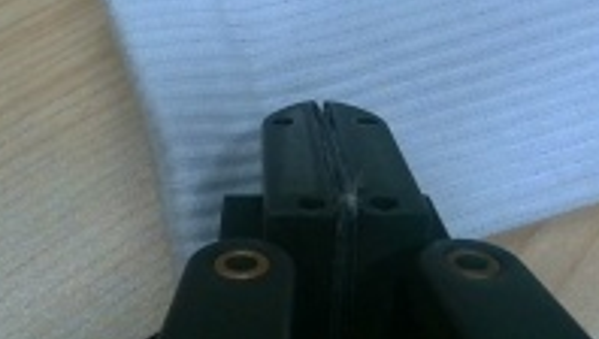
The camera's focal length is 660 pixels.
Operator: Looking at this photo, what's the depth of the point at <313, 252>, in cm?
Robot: 7.6cm
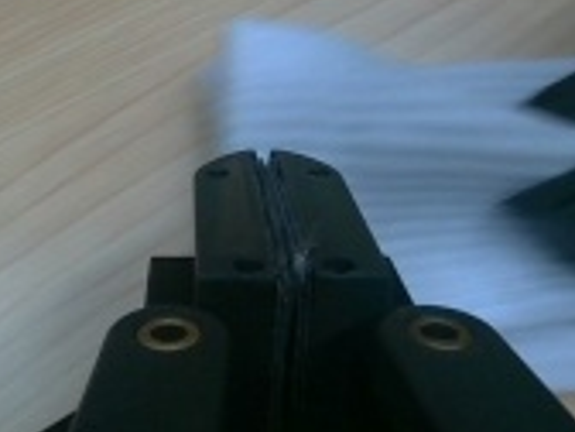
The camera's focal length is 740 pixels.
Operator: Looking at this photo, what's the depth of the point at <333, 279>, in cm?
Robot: 7.4cm
